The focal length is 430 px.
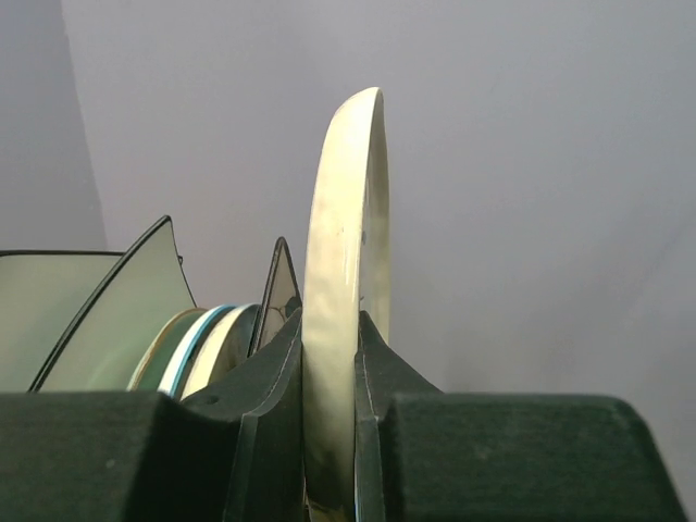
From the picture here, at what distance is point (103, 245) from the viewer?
71.2 cm

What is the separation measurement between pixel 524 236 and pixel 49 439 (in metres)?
0.46

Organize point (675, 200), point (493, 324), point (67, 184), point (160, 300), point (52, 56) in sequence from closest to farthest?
point (160, 300)
point (675, 200)
point (493, 324)
point (52, 56)
point (67, 184)

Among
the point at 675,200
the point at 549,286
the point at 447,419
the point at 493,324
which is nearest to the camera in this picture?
the point at 447,419

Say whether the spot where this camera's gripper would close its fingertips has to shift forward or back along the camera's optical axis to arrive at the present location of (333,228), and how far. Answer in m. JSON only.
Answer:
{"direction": "back", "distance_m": 0.032}

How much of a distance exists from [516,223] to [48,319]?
409mm

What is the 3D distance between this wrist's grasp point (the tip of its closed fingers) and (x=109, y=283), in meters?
0.19

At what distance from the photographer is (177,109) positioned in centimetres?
55.8

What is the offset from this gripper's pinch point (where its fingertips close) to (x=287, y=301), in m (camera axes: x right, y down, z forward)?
(-0.043, 0.009, 0.182)

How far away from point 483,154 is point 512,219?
72 millimetres

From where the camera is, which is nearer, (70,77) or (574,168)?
(574,168)

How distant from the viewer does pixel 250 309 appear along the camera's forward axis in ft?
1.06

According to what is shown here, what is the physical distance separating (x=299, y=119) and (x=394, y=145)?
118 millimetres

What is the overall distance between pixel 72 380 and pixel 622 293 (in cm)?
46.6

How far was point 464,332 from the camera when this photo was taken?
499mm

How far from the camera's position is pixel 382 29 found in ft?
1.39

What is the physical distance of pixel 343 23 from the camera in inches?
17.10

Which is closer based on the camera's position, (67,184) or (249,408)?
(249,408)

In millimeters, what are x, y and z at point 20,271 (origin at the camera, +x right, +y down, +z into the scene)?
(-196, 3, 250)

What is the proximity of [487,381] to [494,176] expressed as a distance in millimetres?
242

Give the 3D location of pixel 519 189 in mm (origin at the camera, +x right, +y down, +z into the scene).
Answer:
(168, -76, 424)

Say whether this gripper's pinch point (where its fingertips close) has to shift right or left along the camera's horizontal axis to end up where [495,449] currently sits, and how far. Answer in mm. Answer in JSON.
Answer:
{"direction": "right", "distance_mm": 17}

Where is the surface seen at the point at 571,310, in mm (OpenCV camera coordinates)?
(231, 46, 444)

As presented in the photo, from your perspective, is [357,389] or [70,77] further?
[70,77]

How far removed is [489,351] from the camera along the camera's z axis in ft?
1.62

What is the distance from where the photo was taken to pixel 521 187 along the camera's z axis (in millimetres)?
423

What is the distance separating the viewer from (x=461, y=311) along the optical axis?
49.2 cm
